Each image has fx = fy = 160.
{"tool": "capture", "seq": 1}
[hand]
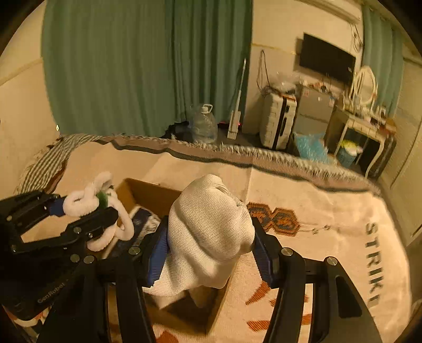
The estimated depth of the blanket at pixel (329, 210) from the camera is 325 mm.
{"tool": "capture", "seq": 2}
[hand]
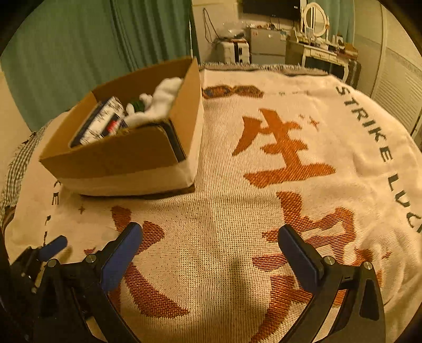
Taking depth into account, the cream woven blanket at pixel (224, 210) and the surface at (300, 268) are 108 mm apart.
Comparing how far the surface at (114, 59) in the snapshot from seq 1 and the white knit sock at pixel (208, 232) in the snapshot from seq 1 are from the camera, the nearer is the white knit sock at pixel (208, 232) in the snapshot from seq 1.
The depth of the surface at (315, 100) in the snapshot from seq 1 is 1209 mm.
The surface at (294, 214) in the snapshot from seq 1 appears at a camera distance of 330 mm.
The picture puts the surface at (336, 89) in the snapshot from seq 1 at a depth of 1289 mm.
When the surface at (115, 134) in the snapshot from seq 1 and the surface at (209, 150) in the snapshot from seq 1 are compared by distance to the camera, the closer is the surface at (209, 150) in the snapshot from seq 1.
